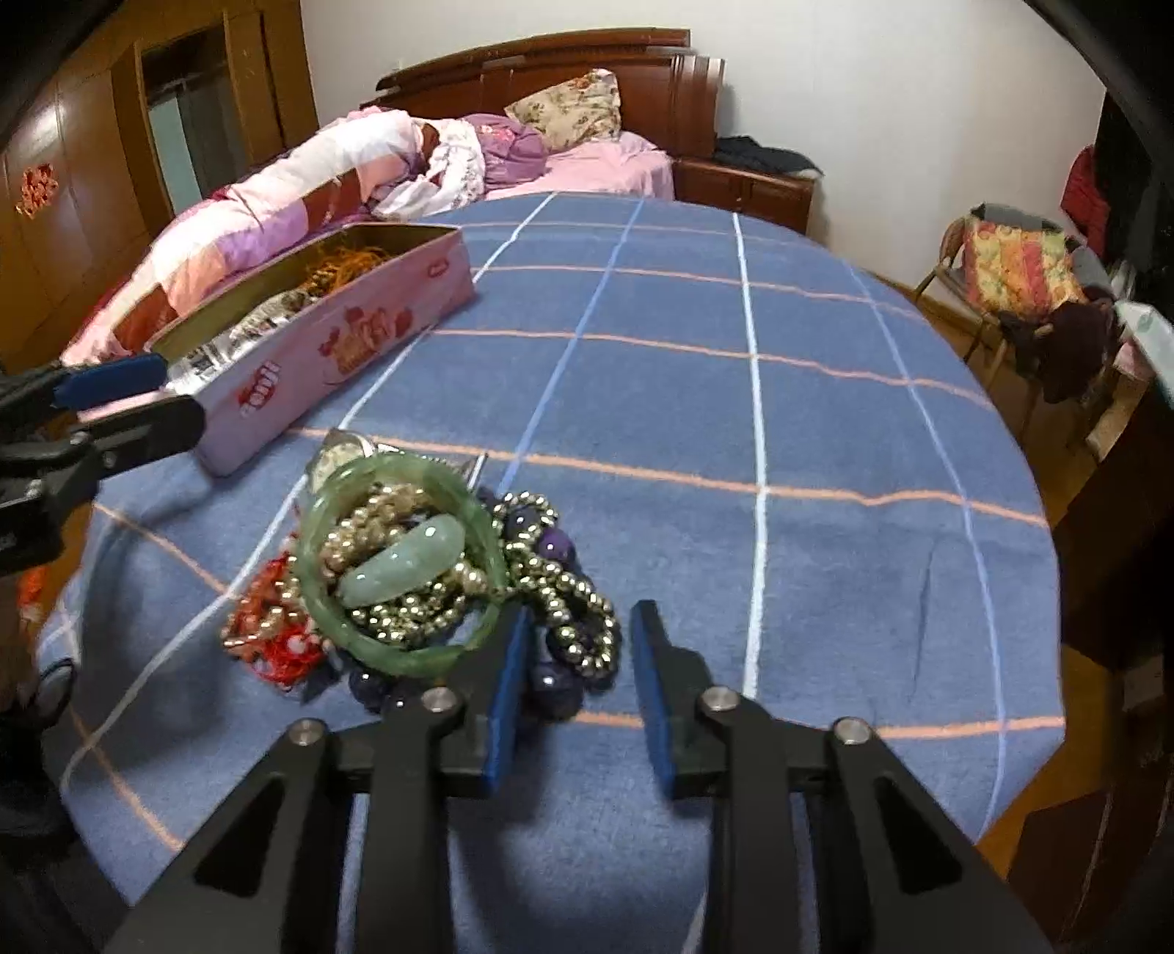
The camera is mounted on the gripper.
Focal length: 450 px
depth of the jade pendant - 116 millimeters
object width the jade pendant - 13 millimeters
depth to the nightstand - 1214 millimeters
